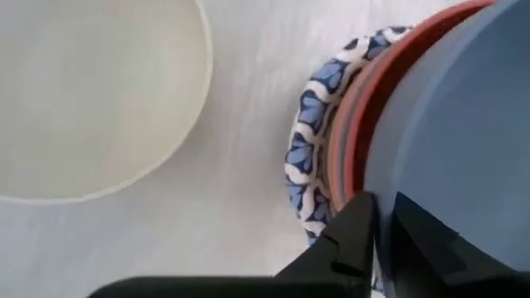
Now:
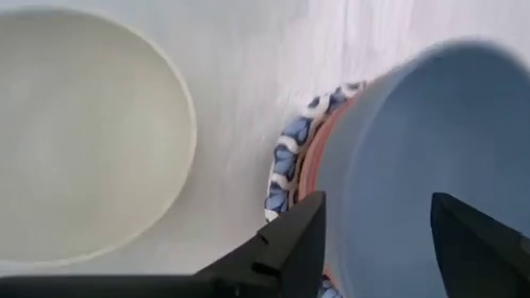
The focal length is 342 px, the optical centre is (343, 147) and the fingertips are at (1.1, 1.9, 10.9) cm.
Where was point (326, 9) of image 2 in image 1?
out of view
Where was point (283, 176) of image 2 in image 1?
[309, 127]
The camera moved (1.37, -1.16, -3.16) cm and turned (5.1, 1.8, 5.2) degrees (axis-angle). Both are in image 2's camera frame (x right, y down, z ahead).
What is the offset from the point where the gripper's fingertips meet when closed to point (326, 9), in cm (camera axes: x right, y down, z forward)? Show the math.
Match in image 1: out of view, so can't triangulate
Depth ≈ 32.0 cm
Right of the camera ≈ -1.7 cm
Down from the camera ≈ -13.1 cm
From the fingertips = (right, down, depth) − fingertips = (-1.7, -13.1, 32.0) − (1.1, 1.9, 10.9) = (-2.8, -15.0, 21.1) cm
Would the fingertips close on that exact spot? no
